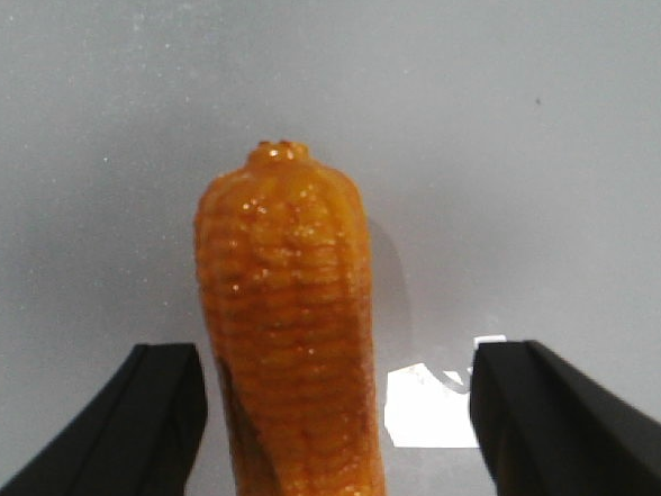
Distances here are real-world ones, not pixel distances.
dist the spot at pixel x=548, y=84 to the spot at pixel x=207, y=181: 105 mm
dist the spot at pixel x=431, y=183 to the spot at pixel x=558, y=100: 44 mm
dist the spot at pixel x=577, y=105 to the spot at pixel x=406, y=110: 50 mm
